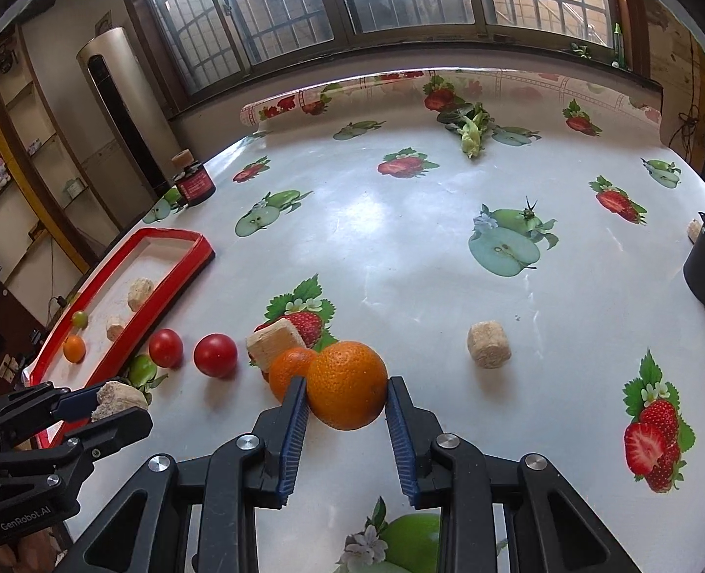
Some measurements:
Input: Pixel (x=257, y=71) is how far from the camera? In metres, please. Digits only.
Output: 1.368
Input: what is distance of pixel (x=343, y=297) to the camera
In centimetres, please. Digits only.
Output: 22.6
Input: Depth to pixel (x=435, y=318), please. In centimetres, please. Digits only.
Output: 19.5
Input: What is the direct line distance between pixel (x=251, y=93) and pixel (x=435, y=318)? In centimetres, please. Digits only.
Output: 173.7
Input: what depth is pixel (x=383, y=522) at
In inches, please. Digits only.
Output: 4.6
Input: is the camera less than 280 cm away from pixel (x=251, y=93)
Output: yes
